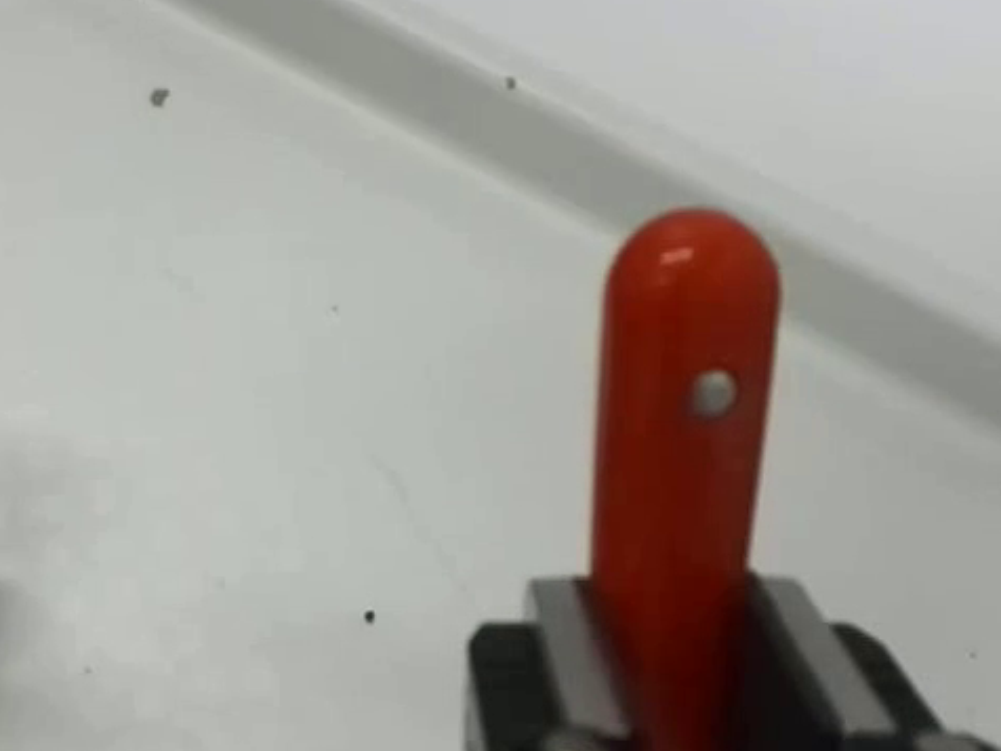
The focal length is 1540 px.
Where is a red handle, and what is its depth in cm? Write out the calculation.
Pixel: (686, 325)
Edge pixels: (593, 522), (750, 540)
Size in pixels = √((750 − 593)² + (540 − 522)²) = 158 px
Physical size ≈ 1.7 cm
Depth = focal length × physical size ÷ size in pixels = 1540 × 1.7 ÷ 158 = 16.6 cm
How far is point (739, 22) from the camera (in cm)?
40.9
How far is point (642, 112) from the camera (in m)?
0.362
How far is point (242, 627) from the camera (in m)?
0.327
